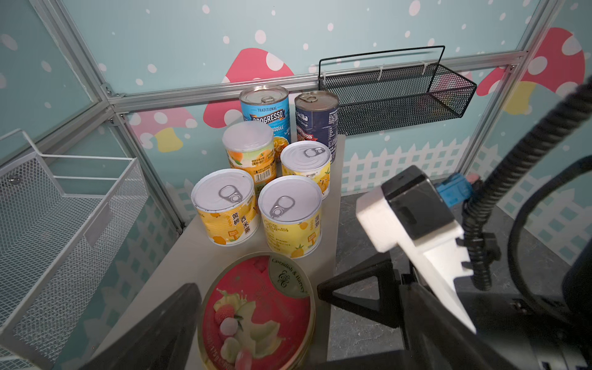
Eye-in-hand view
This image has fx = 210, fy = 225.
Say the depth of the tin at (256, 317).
~16.7 cm.

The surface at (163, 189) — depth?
~69.1 cm.

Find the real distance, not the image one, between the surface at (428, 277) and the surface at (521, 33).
~93.1 cm.

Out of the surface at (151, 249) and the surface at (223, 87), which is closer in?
The surface at (223, 87).

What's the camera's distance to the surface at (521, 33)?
~63.9 cm.

